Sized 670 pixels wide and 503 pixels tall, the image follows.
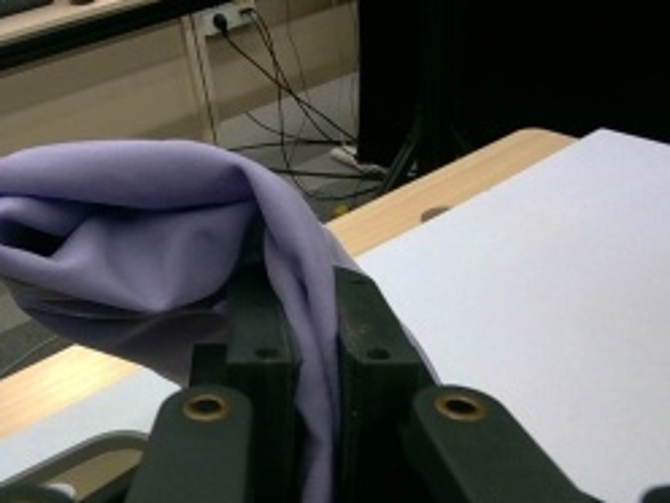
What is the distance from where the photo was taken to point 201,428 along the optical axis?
65 millimetres

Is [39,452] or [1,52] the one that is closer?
[39,452]

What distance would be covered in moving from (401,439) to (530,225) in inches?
21.91

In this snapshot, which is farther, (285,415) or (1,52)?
(1,52)

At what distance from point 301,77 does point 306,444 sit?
194.3 cm

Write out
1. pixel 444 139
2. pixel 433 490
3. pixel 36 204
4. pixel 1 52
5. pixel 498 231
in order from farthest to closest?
pixel 444 139 > pixel 1 52 > pixel 498 231 > pixel 36 204 > pixel 433 490

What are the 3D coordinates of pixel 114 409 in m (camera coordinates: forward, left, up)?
(0.434, 0.172, -0.124)

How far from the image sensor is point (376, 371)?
7.8 cm

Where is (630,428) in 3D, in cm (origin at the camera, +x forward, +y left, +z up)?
(40.1, -18.7, -11.4)

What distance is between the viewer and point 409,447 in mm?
73

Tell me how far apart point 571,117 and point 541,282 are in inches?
39.32

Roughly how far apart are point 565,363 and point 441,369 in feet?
0.288

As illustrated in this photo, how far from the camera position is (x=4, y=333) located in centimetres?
157.7

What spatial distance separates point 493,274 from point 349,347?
1.588 ft

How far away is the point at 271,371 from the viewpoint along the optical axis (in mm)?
77

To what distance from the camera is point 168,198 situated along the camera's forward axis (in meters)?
0.101

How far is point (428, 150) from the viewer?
1.739 m

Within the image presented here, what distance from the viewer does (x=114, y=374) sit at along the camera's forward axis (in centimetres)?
49.3

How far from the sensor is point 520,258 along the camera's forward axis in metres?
0.561

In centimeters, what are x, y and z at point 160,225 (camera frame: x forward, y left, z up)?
(10.6, 3.2, 0.5)

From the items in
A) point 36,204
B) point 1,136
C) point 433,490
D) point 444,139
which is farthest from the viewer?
point 444,139

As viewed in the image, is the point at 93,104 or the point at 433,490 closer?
the point at 433,490

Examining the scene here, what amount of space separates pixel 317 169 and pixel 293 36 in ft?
1.700
